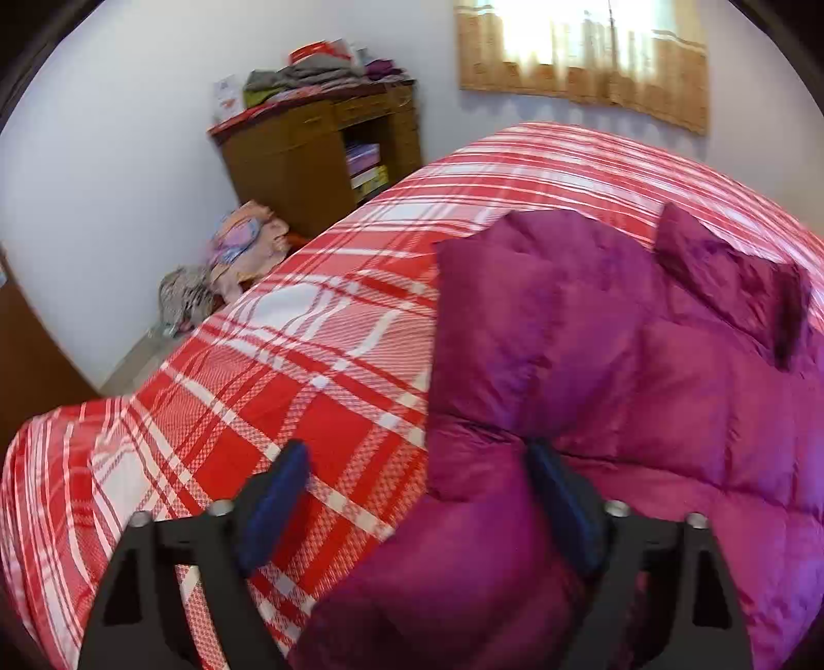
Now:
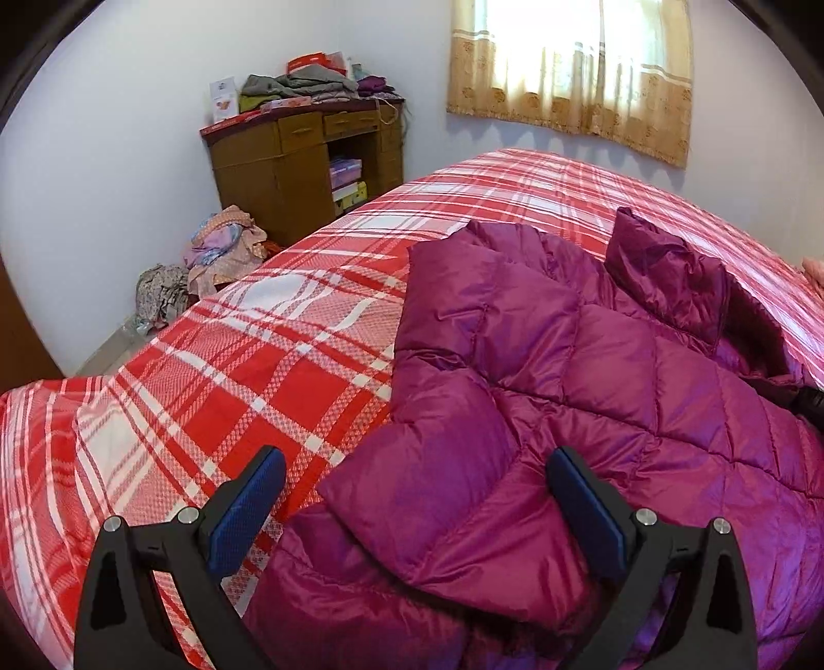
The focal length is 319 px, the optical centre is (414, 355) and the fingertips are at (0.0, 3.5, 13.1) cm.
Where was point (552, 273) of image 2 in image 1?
[606, 274]
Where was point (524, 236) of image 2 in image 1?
[571, 229]
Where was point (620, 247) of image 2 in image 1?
[672, 232]
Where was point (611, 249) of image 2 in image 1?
[664, 238]
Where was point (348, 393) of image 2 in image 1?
[374, 437]
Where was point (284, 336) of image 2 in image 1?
[298, 364]
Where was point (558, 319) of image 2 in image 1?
[623, 348]
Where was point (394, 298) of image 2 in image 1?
[422, 309]
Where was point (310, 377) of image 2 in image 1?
[328, 418]
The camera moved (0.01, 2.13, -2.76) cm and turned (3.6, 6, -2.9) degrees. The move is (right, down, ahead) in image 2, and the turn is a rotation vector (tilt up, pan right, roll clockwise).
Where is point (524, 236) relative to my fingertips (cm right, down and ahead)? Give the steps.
Same point in image 1: (571, 229)
Lens distortion: too large to triangulate
Depth by eye ~ 17.8 cm
Right of the camera ~ 6.7 cm
Down from the camera ~ -7.3 cm
Offset = (right, down, depth) - fingertips = (6.7, -7.3, 17.8) - (0.0, 3.5, 13.1) = (6.7, -10.8, 4.7) cm
If I closed now, would that point be between the fingertips? no
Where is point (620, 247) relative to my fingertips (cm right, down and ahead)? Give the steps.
Same point in image 1: (672, 232)
Lens distortion: too large to triangulate
Depth by eye ~ 20.6 cm
Right of the camera ~ 16.6 cm
Down from the camera ~ -8.7 cm
Offset = (right, down, depth) - fingertips = (16.6, -8.7, 20.6) - (0.0, 3.5, 13.1) = (16.6, -12.2, 7.5) cm
If I closed now, would that point be between the fingertips? no
